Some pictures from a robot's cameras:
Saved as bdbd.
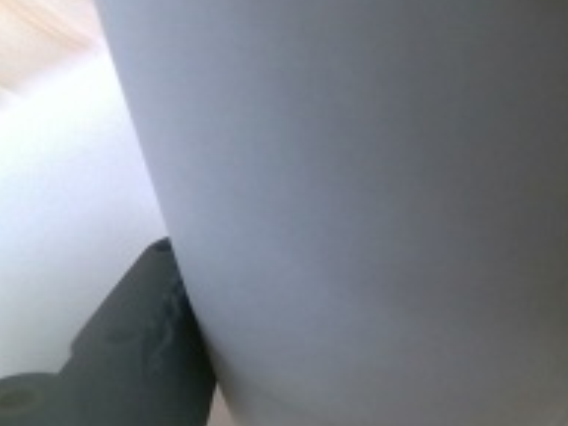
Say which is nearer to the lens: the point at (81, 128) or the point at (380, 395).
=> Closer: the point at (380, 395)
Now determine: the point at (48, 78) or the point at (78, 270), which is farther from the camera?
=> The point at (48, 78) is further.
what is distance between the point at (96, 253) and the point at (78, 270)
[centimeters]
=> Just about 0.6 centimeters.
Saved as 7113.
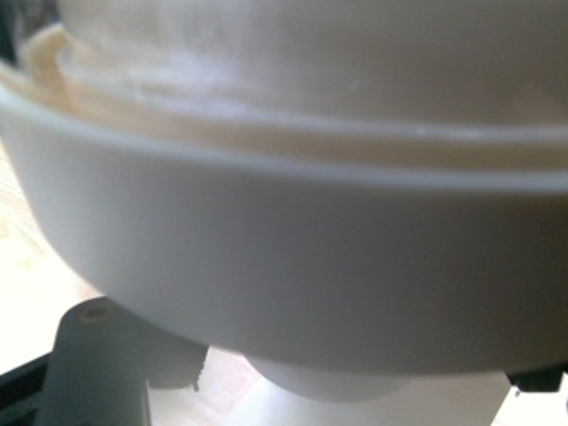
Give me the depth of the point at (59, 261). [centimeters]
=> It's about 31.4 centimeters away.
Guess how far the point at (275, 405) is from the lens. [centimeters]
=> The depth is 19.6 centimeters.
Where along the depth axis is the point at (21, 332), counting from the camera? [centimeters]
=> Looks like 25.3 centimeters.
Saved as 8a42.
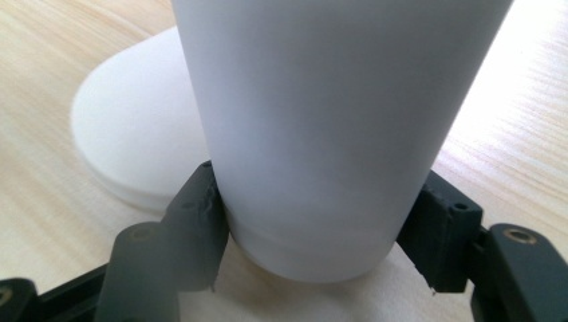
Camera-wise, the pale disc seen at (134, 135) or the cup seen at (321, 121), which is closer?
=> The cup, I think.
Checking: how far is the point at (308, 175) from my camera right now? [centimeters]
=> Close to 5.4 centimeters.
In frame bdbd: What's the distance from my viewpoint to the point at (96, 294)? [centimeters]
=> Close to 14.2 centimeters.
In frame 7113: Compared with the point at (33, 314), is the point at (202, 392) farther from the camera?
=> No
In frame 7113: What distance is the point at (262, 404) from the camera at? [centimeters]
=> Estimated at 19.6 centimeters.
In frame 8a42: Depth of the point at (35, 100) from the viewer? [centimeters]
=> Approximately 14.3 centimeters.
